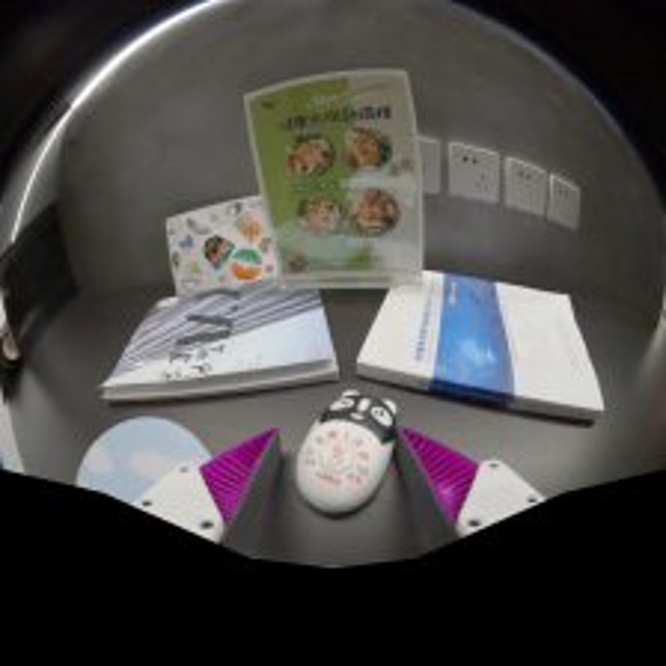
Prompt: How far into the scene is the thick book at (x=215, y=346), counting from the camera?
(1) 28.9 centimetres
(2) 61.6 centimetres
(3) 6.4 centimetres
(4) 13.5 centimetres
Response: 1

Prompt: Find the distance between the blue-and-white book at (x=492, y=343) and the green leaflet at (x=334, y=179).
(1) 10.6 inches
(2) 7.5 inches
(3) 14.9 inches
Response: 1

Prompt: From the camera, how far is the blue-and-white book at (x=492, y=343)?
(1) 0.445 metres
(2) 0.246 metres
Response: 2

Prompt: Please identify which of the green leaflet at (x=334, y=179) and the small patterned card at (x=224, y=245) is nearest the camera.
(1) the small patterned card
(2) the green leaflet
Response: 2

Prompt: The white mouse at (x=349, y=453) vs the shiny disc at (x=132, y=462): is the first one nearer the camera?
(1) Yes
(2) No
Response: 1

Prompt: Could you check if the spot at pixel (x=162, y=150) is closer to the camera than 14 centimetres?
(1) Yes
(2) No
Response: 2

